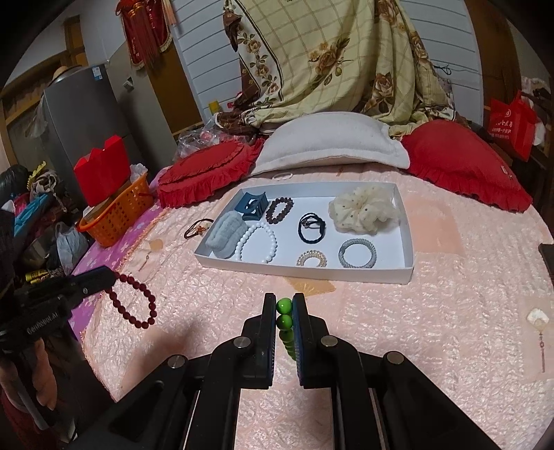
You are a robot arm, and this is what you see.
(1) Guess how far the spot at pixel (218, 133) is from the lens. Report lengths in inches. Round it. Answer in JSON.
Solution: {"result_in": 37}
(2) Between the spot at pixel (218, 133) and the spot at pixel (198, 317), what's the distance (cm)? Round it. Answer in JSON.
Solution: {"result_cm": 96}
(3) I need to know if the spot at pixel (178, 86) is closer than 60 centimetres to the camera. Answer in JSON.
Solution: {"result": false}
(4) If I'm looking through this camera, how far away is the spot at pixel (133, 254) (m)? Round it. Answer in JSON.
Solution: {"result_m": 0.47}
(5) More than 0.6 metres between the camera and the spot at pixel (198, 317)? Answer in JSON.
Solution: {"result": false}
